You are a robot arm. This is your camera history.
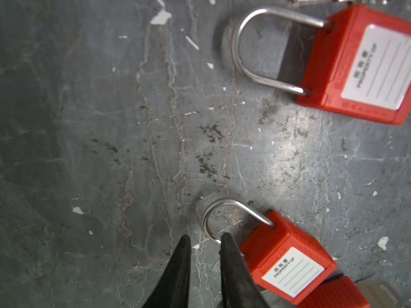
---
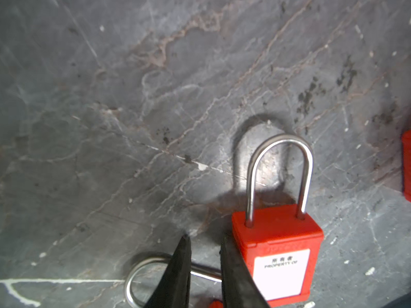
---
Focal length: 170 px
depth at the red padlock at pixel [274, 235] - 3 inches.
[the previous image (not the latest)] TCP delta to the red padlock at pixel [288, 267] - Right: 2 inches, then down: 1 inch, then forward: 0 inches.
